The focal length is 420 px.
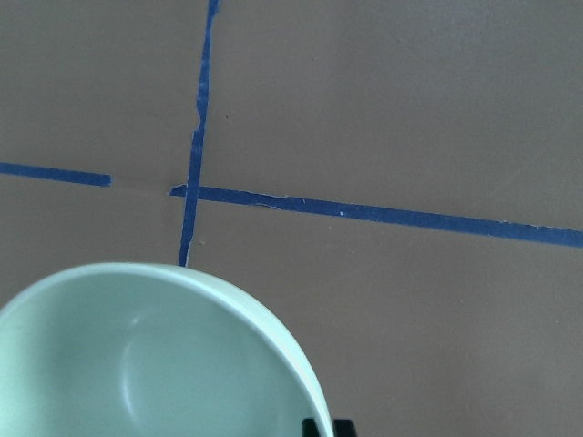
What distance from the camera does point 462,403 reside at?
0.883 feet

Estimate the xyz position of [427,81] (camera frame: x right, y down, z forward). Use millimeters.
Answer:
(87, -88, 273)

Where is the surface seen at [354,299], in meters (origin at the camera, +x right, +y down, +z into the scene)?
(0.042, 0.056, 0.286)

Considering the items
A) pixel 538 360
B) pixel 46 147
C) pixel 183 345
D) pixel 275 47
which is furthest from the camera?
pixel 46 147

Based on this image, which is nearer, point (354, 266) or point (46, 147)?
point (354, 266)

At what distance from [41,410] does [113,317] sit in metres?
0.047

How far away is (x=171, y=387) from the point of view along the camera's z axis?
0.190 m

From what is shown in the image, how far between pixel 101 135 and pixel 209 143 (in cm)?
9.5

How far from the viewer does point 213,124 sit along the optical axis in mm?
311

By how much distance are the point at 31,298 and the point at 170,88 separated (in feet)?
0.654

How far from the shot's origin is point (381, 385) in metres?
0.282

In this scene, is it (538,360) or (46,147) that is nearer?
(538,360)

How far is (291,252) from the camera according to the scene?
29.7cm

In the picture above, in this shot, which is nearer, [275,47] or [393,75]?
[393,75]

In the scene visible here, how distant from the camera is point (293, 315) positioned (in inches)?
11.69

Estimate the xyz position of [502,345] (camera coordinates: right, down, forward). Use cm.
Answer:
(13.1, 8.0, 26.3)

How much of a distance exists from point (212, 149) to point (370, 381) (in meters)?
0.198

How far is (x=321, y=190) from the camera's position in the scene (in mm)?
291

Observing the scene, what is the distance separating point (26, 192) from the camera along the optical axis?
35.6cm

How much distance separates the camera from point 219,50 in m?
0.309

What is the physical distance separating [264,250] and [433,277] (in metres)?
0.116

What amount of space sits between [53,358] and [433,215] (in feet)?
0.732

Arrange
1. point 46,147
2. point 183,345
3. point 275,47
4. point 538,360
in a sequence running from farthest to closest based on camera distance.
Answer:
point 46,147 → point 275,47 → point 538,360 → point 183,345
